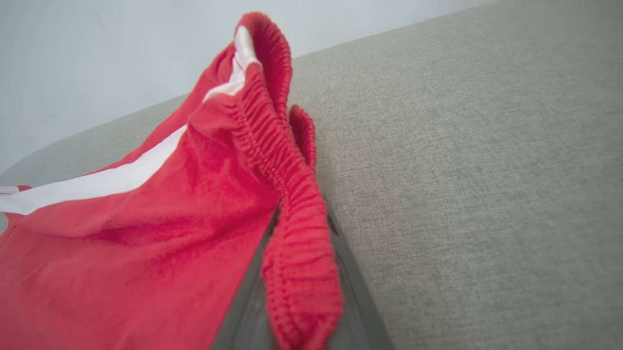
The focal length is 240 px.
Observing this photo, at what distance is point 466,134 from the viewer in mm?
140

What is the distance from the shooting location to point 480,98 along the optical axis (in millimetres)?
156

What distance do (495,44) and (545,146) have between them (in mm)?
132

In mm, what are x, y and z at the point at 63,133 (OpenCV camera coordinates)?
(-677, -162, 611)

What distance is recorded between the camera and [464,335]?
0.285 feet

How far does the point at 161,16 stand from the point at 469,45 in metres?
0.519

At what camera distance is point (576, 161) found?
0.112m

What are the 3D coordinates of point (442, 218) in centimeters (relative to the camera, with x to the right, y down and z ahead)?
(6.2, 1.2, 11.4)

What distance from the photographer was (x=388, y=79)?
0.659 feet

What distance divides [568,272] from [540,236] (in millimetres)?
16

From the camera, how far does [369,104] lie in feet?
0.603

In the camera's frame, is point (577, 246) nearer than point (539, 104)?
Yes

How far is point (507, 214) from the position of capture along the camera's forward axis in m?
0.107

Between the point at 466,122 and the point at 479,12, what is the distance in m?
0.216

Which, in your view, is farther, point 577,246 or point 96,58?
point 96,58

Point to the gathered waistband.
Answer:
(292,204)

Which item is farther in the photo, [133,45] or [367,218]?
[133,45]

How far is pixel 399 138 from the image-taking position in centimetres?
15.2
